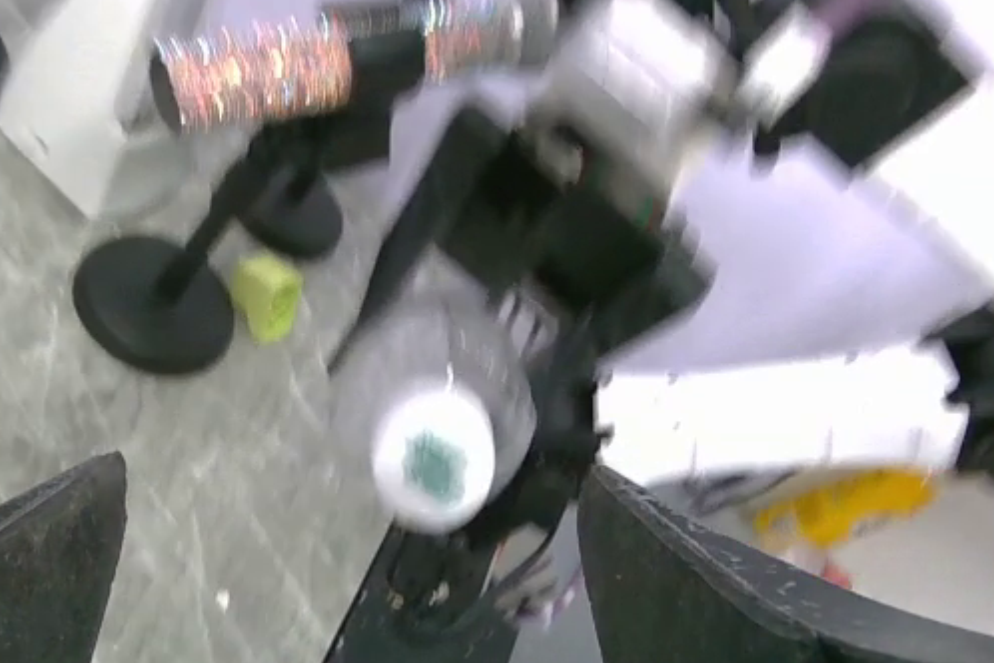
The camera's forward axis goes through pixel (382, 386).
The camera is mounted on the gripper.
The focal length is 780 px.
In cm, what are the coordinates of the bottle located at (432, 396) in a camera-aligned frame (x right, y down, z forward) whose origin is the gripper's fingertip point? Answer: (1.7, -1.5, 2.9)
